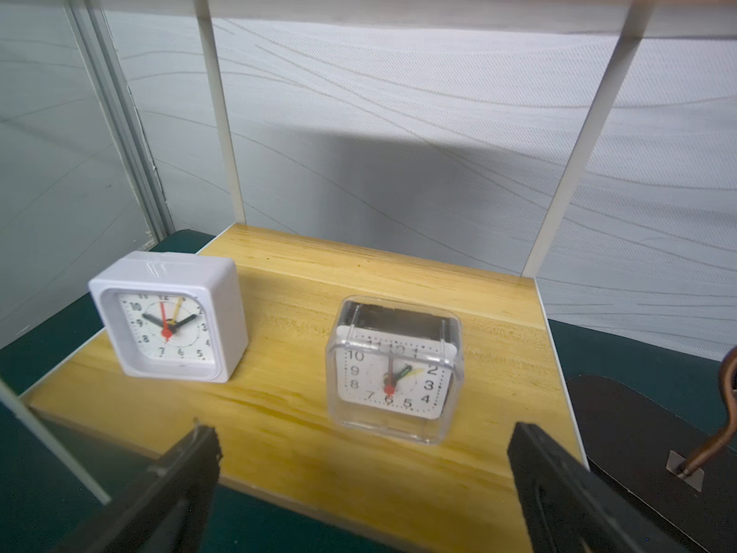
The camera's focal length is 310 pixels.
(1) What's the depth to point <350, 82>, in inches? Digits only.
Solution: 15.1
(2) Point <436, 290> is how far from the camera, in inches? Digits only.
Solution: 9.8
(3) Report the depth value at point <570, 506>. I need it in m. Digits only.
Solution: 0.071
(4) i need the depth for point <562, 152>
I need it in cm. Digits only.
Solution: 36.4
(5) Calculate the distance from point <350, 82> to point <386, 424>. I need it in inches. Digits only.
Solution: 14.7
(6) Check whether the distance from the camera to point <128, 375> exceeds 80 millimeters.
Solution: yes
